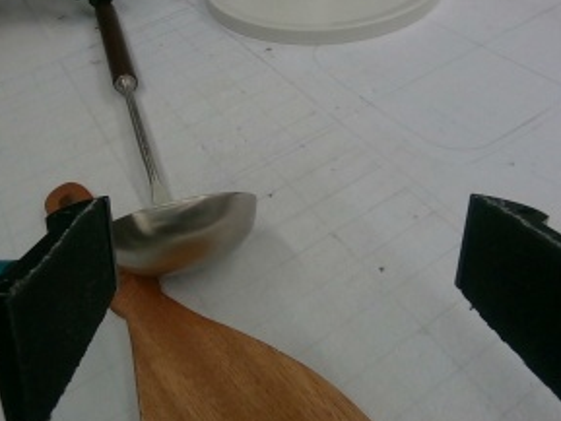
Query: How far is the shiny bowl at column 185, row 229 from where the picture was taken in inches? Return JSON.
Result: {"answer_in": 6.7}
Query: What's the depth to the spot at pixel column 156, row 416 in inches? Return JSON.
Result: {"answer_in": 6.0}
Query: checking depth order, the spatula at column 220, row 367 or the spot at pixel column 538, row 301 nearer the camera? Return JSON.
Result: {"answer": "spot at pixel column 538, row 301"}
